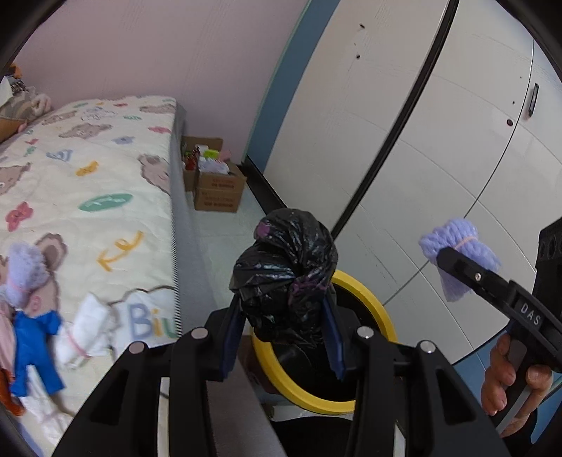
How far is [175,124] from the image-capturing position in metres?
0.754

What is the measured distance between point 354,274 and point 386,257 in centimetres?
17.5

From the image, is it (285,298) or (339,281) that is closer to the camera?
(285,298)

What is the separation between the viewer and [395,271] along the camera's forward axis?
0.714m

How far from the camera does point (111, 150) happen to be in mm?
401

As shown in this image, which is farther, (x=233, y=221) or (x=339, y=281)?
(x=233, y=221)

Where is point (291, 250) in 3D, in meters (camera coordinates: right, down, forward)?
(0.005, 0.005, 0.097)

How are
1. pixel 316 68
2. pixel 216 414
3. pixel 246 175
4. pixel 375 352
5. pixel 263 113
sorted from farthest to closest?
pixel 246 175 → pixel 263 113 → pixel 316 68 → pixel 216 414 → pixel 375 352

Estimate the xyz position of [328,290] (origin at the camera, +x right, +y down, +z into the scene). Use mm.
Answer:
(23, 25, 102)

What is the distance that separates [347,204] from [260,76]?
1199 mm

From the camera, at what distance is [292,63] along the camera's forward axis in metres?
1.090

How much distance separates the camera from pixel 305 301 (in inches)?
3.64

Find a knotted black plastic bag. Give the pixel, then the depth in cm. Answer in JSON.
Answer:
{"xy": [285, 274], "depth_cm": 9.4}

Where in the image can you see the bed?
(88,158)

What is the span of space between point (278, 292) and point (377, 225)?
0.777 m

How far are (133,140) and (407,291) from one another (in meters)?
1.038

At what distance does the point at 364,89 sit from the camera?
0.716 m

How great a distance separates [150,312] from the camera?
19.8 cm

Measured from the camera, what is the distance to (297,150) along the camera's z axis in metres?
1.137
